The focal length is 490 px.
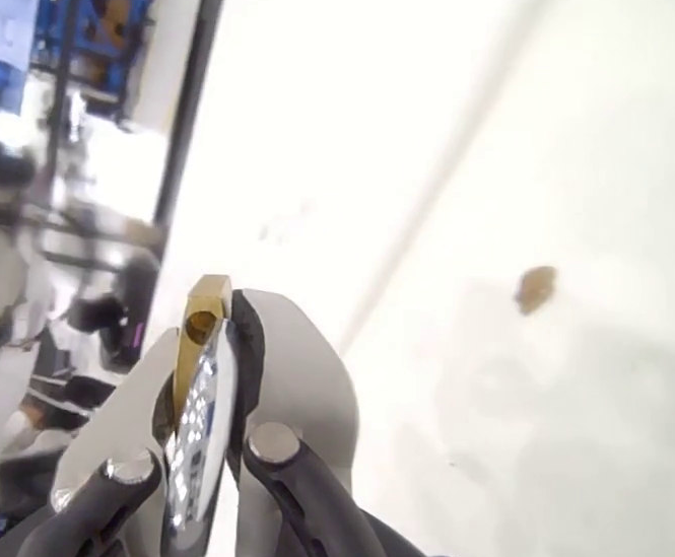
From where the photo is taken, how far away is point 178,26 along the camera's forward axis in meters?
3.615

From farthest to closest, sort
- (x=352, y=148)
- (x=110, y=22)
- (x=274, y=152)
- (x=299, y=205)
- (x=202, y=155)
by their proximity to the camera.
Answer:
(x=110, y=22)
(x=202, y=155)
(x=274, y=152)
(x=299, y=205)
(x=352, y=148)

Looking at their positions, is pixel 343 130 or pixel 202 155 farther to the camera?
pixel 202 155

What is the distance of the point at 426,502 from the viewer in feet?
0.547

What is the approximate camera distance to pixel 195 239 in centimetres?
44.3

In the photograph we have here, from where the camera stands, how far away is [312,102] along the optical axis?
0.287m

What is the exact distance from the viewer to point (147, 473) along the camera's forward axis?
0.073 metres

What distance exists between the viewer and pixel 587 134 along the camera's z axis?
0.496ft

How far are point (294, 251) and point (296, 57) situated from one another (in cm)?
12.7

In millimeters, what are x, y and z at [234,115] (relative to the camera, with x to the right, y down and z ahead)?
(-82, -131, 399)

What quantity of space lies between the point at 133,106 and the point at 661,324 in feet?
13.919

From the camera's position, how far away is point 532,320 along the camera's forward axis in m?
0.153

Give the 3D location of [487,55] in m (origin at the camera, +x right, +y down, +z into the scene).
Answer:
(0.049, -0.075, 0.187)

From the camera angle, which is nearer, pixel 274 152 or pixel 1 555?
pixel 1 555

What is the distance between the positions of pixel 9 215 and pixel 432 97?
0.715 feet

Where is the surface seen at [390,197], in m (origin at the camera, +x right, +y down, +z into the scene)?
(0.020, -0.033, 0.216)

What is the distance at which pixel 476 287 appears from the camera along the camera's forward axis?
171mm

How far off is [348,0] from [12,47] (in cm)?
422.3

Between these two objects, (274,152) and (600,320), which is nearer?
(600,320)

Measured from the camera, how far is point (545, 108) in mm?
164

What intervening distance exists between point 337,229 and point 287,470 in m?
0.172

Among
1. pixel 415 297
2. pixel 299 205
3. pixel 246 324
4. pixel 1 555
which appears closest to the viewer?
pixel 1 555

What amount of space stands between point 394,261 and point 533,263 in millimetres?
60
